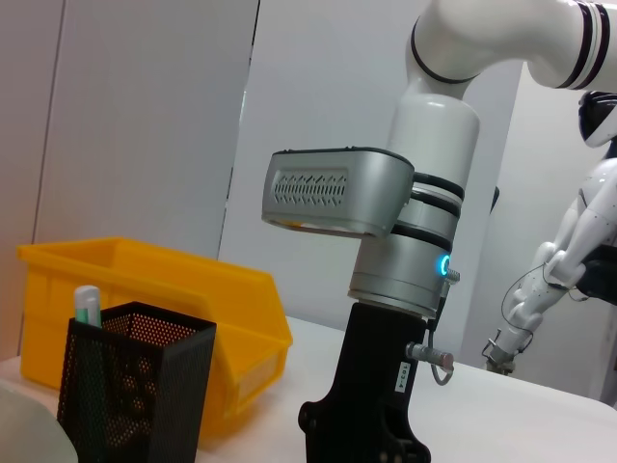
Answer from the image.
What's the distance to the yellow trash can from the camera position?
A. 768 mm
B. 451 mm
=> B
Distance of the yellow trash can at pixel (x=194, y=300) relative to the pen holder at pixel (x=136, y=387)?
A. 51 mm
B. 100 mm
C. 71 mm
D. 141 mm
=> B
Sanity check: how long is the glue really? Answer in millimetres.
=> 25 mm
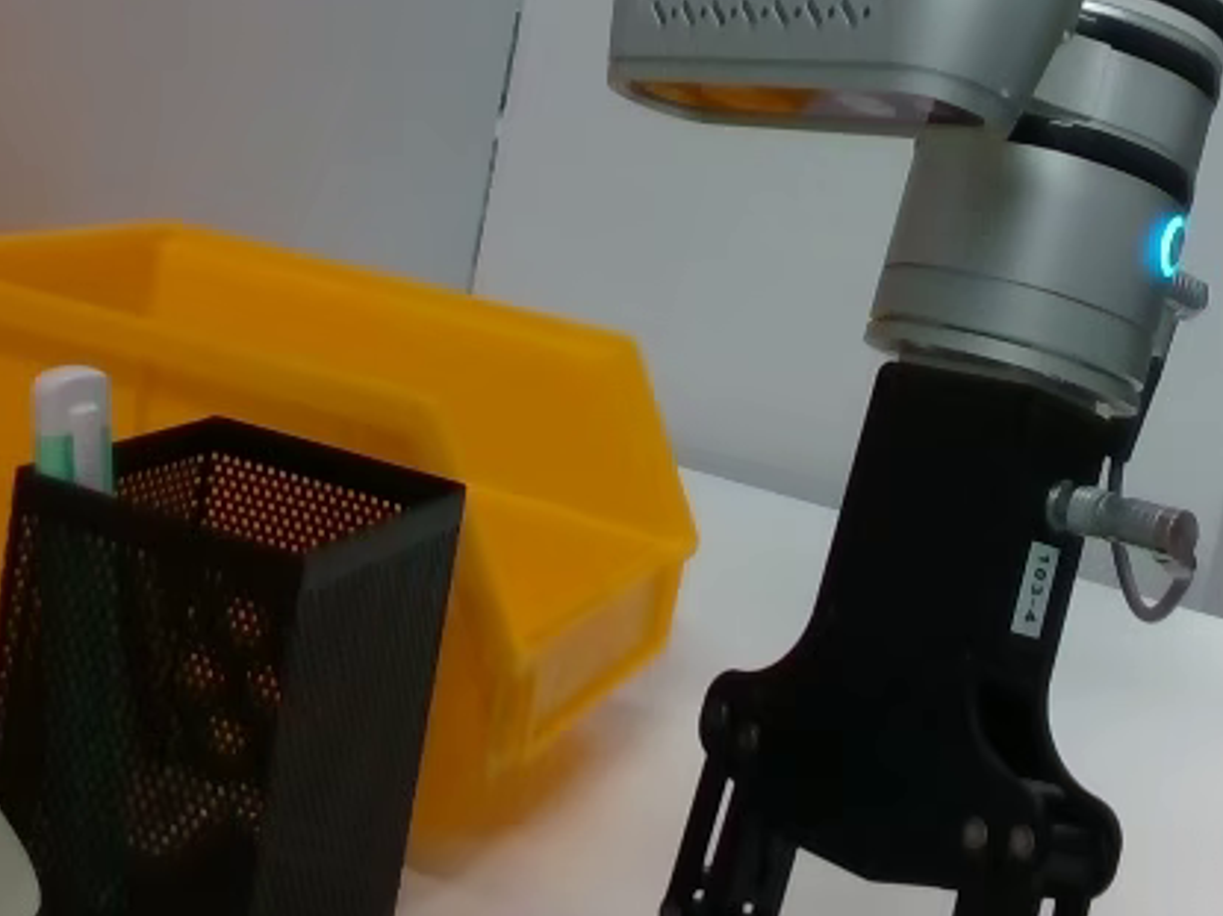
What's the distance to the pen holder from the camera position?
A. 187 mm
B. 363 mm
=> B
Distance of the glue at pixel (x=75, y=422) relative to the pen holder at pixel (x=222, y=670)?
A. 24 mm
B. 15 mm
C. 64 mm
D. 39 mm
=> C
